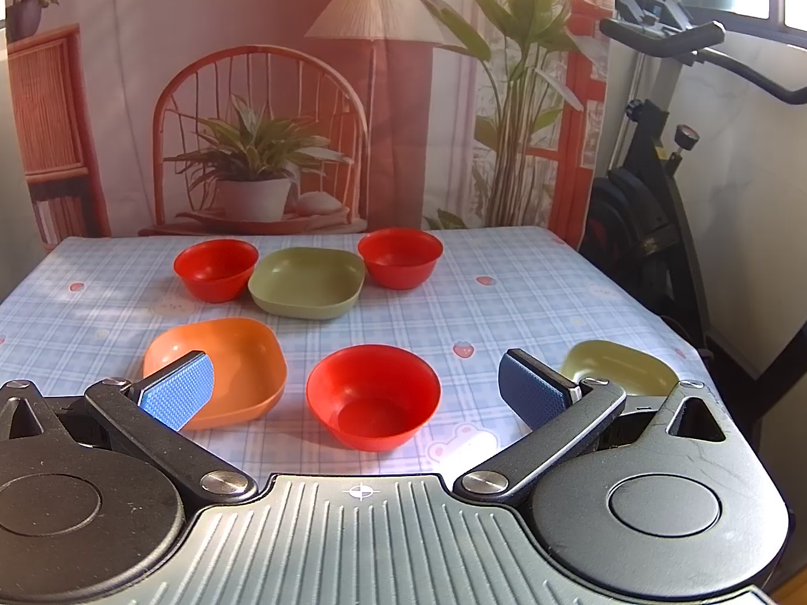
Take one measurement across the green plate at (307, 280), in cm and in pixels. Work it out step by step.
Actual span ≈ 14.9 cm
Edges: (250, 278), (361, 288)
Span in pixels = √((361 − 250)² + (288 − 278)²) = 111 px
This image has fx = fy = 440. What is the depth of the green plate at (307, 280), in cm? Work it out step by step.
Depth = focal length × actual span ÷ span in pixels = 440 × 14.9 ÷ 111 = 59.1 cm
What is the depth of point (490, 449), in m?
0.373
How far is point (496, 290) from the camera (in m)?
0.611
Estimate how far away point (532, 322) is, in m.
0.542
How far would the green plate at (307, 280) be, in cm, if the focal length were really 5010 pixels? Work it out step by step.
Depth = focal length × actual span ÷ span in pixels = 5010 × 14.9 ÷ 111 = 672.5 cm
